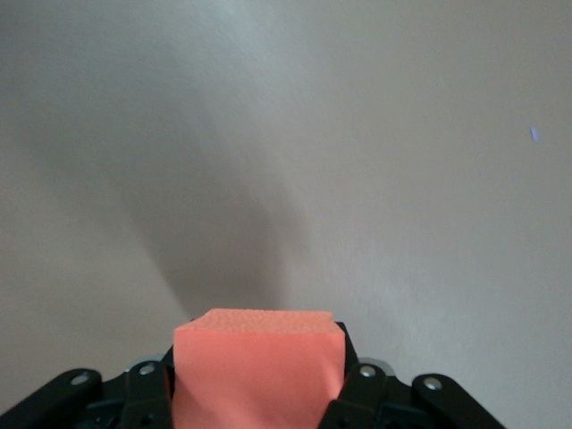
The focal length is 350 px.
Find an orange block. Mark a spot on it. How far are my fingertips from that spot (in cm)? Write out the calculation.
Where the fingertips would meet: at (267, 349), depth ~ 16.4 cm
Orange block: at (255, 368), depth ~ 11.9 cm
Forward = object depth - fingertip depth = 11.9 - 16.4 = -4.5 cm
Right of the fingertips ~ -0.1 cm
Down from the fingertips ~ -1.0 cm
Distance = sqrt(forward**2 + right**2 + down**2) = sqrt((-4.5)**2 + (-0.1)**2 + (-1.0)**2) = 4.6 cm
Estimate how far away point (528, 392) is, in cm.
24.7
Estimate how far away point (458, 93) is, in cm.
23.4
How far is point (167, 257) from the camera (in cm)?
24.2
